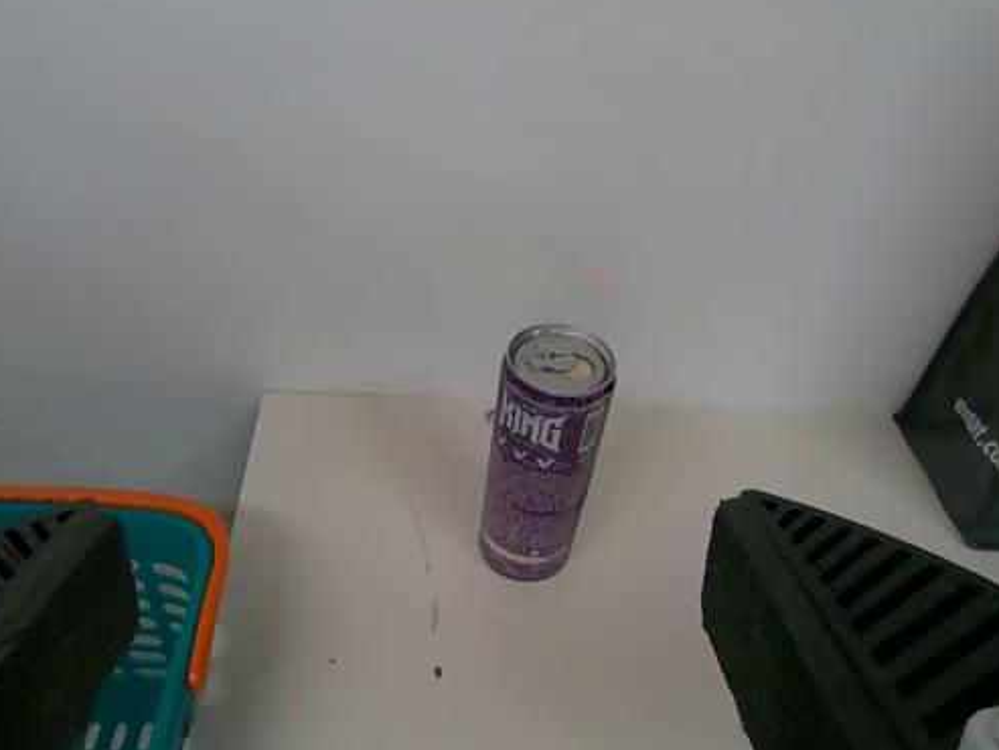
Can you tell how far the can is from the camera?
1. 31.5 inches 2. 15.2 inches
Answer: 2
Check whether the can measures more than 4.5 inches from side to side.
1. No 2. Yes
Answer: 1
